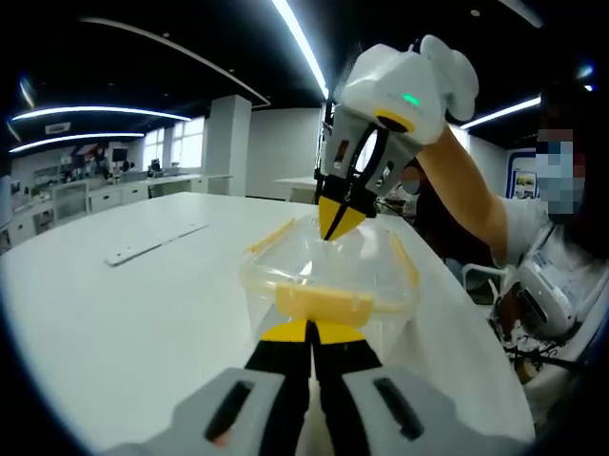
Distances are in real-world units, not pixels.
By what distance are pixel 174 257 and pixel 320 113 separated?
523.4cm

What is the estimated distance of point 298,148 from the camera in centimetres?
482.9

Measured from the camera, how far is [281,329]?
0.098m

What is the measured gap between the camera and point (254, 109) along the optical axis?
4776 millimetres

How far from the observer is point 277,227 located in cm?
50.5

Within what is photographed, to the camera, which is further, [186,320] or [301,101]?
[301,101]

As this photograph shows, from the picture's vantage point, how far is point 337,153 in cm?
16.6

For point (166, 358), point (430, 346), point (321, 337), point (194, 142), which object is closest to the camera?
point (321, 337)

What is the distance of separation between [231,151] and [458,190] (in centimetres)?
444.4

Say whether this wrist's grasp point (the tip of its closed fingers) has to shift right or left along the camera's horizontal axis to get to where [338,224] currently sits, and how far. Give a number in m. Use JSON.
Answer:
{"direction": "right", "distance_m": 0.031}

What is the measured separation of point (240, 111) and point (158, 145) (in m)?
3.591

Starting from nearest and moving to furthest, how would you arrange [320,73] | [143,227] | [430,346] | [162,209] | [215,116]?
1. [430,346]
2. [143,227]
3. [162,209]
4. [320,73]
5. [215,116]

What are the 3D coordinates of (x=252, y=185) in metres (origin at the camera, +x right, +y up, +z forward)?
(-1.525, 1.129, 5.173)

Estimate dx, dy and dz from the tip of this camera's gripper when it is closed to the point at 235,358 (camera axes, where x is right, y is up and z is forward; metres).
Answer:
(-0.060, -0.061, 0.011)

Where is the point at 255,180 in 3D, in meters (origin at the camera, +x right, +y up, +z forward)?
(-1.440, 1.249, 5.140)

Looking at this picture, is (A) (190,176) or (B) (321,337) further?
(A) (190,176)

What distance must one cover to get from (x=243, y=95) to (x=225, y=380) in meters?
5.125

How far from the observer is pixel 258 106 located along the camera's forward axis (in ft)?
15.160

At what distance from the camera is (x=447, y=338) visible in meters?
0.157

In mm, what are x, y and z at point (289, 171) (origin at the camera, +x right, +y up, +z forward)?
(-502, 1435, 4975)

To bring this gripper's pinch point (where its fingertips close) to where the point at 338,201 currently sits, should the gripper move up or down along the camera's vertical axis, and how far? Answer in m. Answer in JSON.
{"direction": "up", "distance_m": 0.074}

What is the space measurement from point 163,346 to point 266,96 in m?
5.073

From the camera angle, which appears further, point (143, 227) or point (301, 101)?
point (301, 101)

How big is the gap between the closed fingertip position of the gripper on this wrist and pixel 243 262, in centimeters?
21.0

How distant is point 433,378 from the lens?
11.2 centimetres

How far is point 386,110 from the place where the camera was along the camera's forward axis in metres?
0.093

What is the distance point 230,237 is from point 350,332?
0.366 meters
